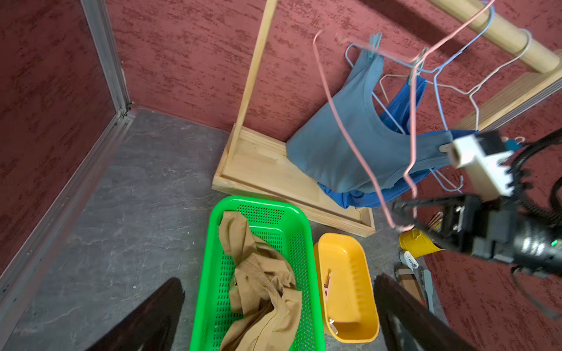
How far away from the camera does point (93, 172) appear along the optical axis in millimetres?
521

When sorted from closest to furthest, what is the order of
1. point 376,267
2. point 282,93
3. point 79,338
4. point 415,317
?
point 415,317
point 79,338
point 282,93
point 376,267

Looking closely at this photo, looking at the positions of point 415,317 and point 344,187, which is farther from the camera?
point 344,187

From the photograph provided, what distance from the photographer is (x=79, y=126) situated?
51.2 cm

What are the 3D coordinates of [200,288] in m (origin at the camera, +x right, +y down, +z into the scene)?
(-0.151, 0.207, 0.380)

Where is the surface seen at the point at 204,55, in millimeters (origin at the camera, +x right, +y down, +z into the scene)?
(-206, -310, 549)

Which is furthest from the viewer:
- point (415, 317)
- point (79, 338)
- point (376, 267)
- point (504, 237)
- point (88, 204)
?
point (376, 267)

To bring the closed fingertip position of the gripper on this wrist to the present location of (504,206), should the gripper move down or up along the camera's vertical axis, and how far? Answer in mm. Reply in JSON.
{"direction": "up", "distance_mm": 20}

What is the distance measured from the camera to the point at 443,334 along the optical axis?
6.1 centimetres

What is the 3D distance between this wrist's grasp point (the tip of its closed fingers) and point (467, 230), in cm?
24.6

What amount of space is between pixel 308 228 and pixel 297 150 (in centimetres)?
28.3

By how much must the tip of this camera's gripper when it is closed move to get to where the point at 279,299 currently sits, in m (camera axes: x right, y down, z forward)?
(0.001, 0.195, 0.318)

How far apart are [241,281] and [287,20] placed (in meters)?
0.582

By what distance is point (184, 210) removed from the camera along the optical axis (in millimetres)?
541

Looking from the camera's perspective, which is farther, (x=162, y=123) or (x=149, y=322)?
(x=162, y=123)

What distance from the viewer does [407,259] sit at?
71.1 centimetres

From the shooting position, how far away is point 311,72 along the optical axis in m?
0.575

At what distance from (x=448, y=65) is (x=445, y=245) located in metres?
0.558

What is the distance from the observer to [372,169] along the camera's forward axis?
1.740 ft

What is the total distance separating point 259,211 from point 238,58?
0.402 metres

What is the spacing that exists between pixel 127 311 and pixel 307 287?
1.254 feet

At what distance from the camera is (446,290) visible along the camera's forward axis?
72.5 cm

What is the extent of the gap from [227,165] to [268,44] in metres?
0.355

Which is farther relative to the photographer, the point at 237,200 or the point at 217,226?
the point at 237,200

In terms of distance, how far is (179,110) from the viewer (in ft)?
2.284

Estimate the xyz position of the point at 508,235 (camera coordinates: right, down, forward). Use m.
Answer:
(0.222, 0.055, 0.190)

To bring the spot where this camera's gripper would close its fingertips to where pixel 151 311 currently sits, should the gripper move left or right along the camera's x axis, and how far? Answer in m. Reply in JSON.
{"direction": "left", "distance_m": 0.047}
